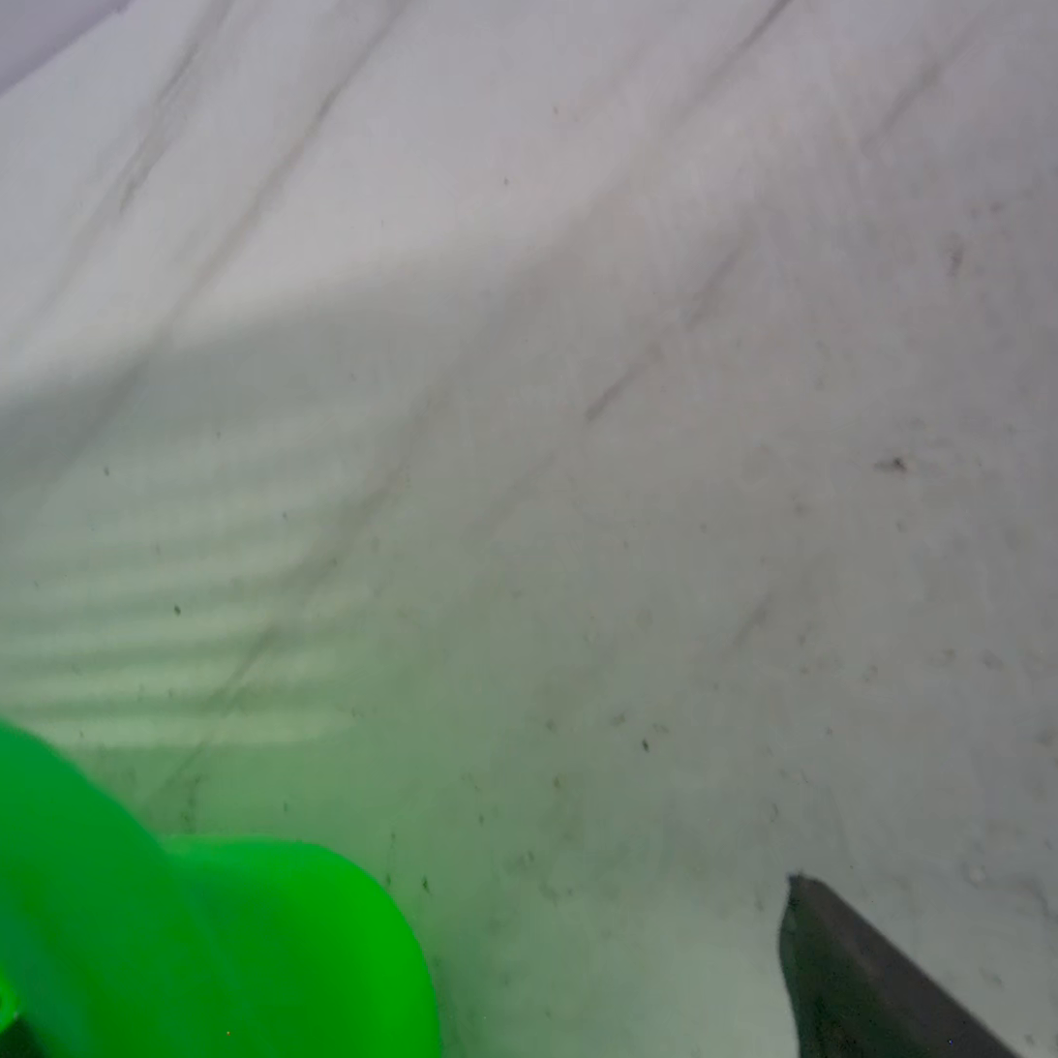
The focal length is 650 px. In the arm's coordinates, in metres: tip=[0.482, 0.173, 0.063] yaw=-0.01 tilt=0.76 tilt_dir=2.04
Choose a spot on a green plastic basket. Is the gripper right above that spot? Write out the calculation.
Green plastic basket: at (164, 972)
Going straight down, the gripper lands at: (556, 850)
Error right in the picture: about -0.018 m
Error up in the picture: about 0.003 m
Picture right, in the arm's axes = (cos(yaw), sin(yaw)) = (cos(-0.01), sin(-0.01)) = (1.000, -0.010)
Picture up, in the arm's axes = (-sin(yaw), cos(yaw)) = (0.010, 1.000)
Move = error right * picture right + error up * picture up = -0.018 * (1.000, -0.010) + 0.003 * (0.010, 1.000) = (-0.018, 0.003) m
New position = tip + move = (0.482, 0.173) + (-0.018, 0.003) = (0.464, 0.176) m
Length of the move = sqrt((-0.018)^2 + 0.003^2) = 0.018 m
Lined up (within 0.02 m)? 0.018 < 0.02, so yes
